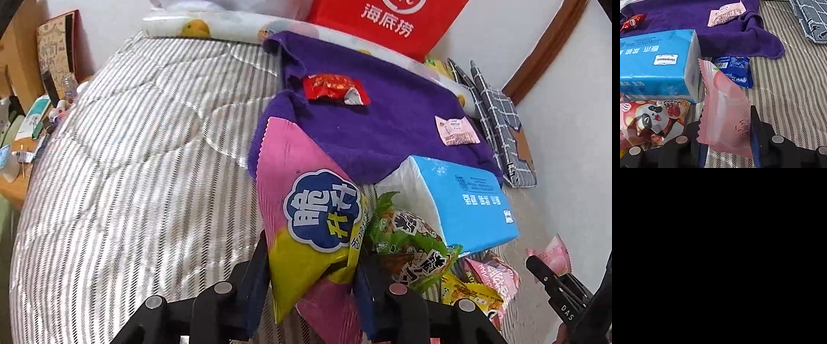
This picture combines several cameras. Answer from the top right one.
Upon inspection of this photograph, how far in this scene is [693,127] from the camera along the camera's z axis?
0.091m

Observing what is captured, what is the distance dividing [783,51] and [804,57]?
0.130 ft

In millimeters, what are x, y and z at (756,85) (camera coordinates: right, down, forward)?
(43, 3, 201)

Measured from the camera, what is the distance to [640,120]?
0.401 ft

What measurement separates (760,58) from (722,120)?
0.545 feet

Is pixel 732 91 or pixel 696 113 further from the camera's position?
pixel 696 113

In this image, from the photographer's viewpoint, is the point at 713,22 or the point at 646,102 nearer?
the point at 646,102

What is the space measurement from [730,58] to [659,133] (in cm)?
13.4

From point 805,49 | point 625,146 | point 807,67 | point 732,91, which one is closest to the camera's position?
point 732,91

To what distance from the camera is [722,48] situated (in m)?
0.226

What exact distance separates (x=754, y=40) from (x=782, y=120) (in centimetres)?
11.9

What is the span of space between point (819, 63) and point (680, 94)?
0.700 ft

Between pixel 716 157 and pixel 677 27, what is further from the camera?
pixel 677 27

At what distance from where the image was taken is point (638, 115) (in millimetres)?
124

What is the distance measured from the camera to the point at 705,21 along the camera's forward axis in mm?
298

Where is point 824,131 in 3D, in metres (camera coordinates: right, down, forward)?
(0.120, 0.060, 0.152)

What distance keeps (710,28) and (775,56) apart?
134 millimetres

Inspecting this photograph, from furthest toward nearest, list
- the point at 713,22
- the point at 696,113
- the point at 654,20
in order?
1. the point at 654,20
2. the point at 713,22
3. the point at 696,113

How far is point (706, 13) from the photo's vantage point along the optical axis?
317 mm

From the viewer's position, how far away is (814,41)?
0.754 feet

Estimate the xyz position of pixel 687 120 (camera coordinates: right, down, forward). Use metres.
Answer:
(-0.043, 0.043, 0.178)

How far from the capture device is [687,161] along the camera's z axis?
0.227ft

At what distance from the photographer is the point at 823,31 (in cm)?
22.5
